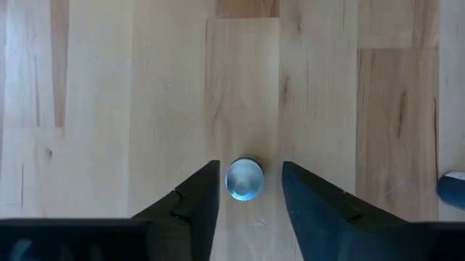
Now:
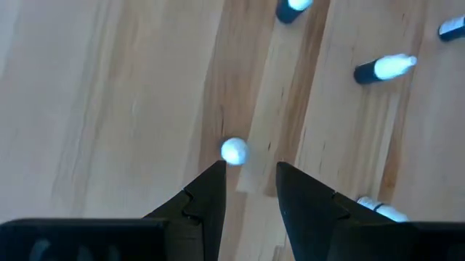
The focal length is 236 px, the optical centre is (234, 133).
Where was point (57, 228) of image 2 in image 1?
on the gripper
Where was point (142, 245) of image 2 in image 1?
on the gripper
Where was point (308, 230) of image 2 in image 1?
on the gripper
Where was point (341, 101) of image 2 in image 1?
out of view
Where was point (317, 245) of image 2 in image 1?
on the gripper
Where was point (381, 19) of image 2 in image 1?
out of view
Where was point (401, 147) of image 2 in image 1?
out of view
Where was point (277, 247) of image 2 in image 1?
out of view
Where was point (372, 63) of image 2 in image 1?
out of view
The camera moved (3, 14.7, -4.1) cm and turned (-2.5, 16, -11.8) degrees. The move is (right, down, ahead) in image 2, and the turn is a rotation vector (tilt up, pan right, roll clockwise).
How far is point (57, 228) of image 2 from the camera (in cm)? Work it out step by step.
In image 1: it moves with the camera, so can't triangulate
Estimated depth ≈ 3.4 cm
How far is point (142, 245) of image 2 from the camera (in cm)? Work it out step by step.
In image 1: it moves with the camera, so can't triangulate
Estimated depth ≈ 3.5 cm
